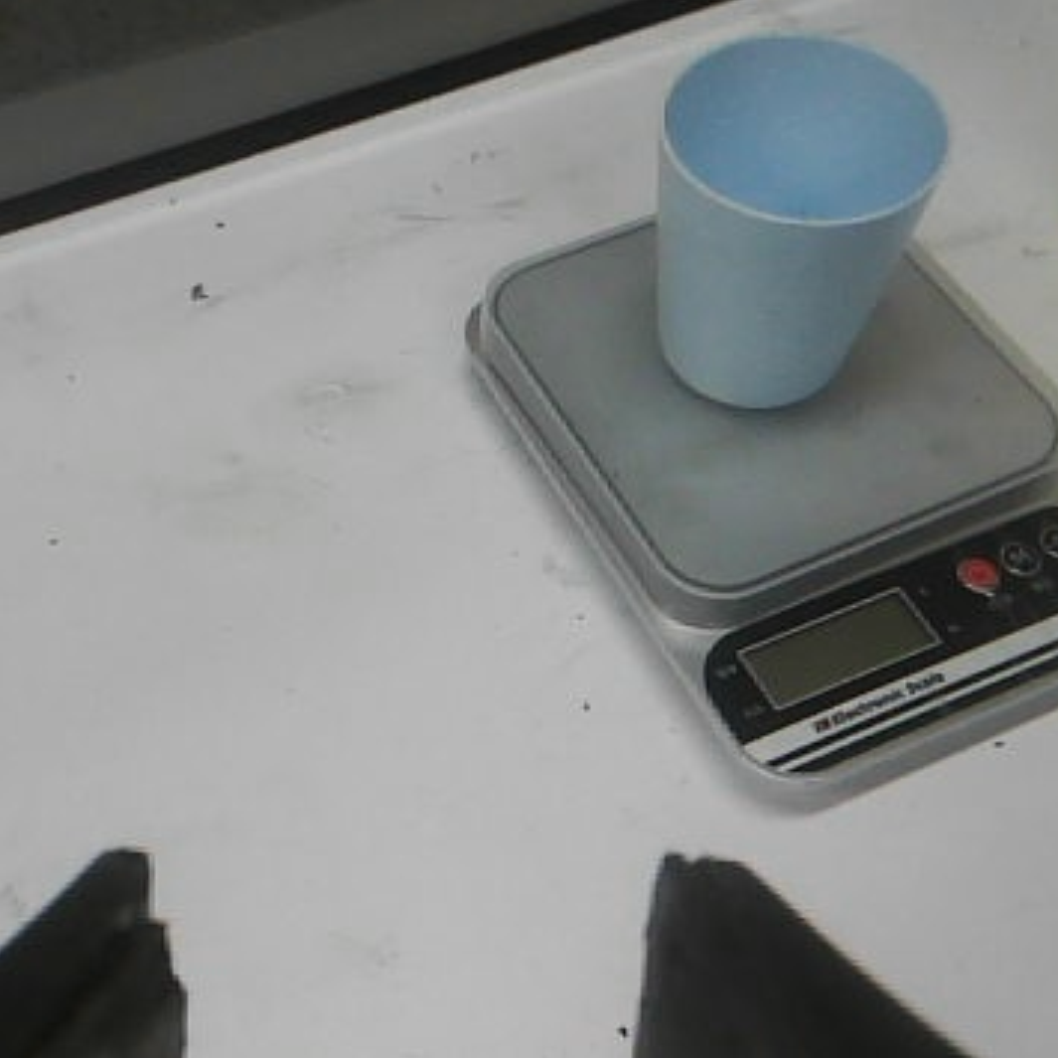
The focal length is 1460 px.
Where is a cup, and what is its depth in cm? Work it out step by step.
Pixel: (803, 144)
Opposite edges: (660, 159), (890, 274)
Size in the image = √((890 − 660)² + (274 − 159)²) = 257 px
Actual size ≈ 6.9 cm
Depth = focal length × actual size ÷ size in the image = 1460 × 6.9 ÷ 257 = 39.2 cm
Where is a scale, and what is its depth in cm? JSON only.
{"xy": [877, 570], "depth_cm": 42.7}
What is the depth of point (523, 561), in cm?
45.7
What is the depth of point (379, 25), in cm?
54.9
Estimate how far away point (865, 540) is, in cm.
41.5
